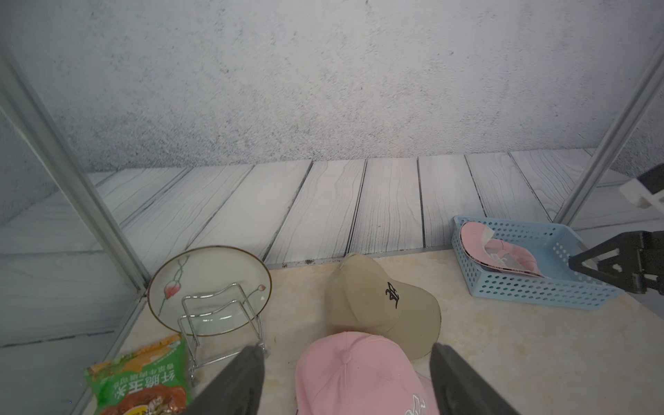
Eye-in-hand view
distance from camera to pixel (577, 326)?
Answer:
The camera is 47.0 cm from pixel (577, 326).
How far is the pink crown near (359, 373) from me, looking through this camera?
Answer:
Around 29.9 cm.
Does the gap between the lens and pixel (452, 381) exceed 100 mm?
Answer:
No.
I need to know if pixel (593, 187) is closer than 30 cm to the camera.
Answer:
No.
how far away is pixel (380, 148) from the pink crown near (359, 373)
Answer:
It comes to 41.4 cm.
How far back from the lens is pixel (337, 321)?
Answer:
That's 40.7 cm.
